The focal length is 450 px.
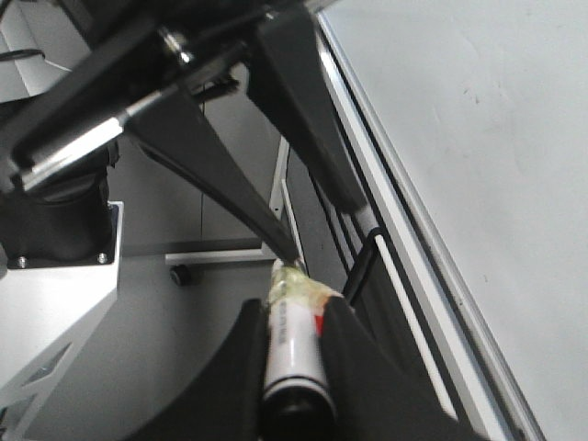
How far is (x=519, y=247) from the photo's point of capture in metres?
0.317

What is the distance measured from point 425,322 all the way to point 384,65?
11.23 inches

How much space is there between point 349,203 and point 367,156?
1.347ft

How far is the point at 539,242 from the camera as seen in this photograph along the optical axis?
11.82 inches

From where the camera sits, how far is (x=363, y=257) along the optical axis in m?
0.592

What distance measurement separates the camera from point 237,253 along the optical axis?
1.279 meters

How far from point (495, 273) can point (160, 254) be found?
1057 mm

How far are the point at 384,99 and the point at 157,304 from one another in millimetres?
918

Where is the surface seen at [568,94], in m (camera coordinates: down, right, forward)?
(-0.070, 0.163, 0.274)

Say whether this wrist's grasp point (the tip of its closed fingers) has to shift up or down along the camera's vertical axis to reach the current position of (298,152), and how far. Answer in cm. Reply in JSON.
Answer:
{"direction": "up", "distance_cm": 5.5}

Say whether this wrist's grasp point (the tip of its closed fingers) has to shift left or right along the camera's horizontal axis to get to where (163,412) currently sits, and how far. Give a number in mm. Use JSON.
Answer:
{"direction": "left", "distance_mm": 21}

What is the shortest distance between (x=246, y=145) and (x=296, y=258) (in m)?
0.856

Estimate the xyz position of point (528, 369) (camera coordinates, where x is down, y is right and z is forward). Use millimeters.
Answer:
(110, 160, 315)

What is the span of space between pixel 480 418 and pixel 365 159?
310 millimetres

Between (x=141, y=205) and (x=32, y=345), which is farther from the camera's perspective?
(x=141, y=205)

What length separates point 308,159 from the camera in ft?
0.560

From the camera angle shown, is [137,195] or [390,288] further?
[137,195]

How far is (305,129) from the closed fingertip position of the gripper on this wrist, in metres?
0.072

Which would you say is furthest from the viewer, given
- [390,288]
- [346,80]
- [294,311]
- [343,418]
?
[346,80]

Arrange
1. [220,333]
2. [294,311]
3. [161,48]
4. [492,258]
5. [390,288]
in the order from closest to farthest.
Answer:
[294,311], [161,48], [492,258], [390,288], [220,333]

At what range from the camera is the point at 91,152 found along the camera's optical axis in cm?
15.9

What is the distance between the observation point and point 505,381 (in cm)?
33.4

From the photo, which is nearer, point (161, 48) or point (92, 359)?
point (161, 48)

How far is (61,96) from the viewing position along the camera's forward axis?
0.472 ft

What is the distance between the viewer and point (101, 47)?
0.143 metres

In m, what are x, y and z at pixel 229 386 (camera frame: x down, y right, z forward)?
(0.029, -0.011, 0.075)

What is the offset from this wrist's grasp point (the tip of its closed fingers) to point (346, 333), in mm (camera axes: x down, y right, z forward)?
(-7, 9, -25)
